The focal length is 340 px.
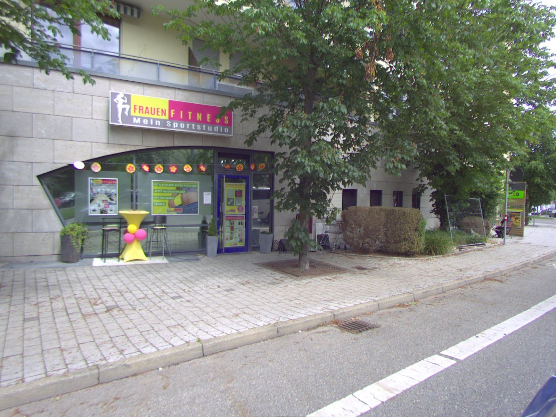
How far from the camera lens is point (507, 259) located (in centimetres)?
1031

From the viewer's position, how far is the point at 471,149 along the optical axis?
10.6 m

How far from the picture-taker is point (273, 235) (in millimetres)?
10144

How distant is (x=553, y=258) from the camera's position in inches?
427

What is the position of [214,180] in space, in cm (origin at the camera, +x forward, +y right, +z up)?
(958, -175, 75)

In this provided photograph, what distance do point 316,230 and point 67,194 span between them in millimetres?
6974

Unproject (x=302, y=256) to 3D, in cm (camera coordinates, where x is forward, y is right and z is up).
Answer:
(826, 58, -110)

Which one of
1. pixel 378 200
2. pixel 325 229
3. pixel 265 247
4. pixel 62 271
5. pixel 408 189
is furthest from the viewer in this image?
pixel 408 189

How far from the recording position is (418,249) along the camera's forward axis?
10.2 metres

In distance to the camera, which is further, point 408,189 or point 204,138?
point 408,189

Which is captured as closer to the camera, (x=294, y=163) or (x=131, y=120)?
(x=294, y=163)

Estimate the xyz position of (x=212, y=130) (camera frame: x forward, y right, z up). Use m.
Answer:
(9.14, -1.74, 1.98)

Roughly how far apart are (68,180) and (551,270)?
39.7ft

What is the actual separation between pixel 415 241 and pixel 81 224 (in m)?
8.96

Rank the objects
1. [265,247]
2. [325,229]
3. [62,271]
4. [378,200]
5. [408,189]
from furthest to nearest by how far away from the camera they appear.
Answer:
[408,189] → [378,200] → [325,229] → [265,247] → [62,271]

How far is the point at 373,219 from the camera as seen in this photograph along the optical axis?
10407 mm

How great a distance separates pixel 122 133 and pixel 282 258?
4.97 metres

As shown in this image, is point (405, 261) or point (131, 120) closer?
point (131, 120)

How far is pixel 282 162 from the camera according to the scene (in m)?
7.00

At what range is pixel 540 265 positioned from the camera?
9.55m

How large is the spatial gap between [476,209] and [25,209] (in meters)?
17.8

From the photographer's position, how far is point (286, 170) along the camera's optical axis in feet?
23.3

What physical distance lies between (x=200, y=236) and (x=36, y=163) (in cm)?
409
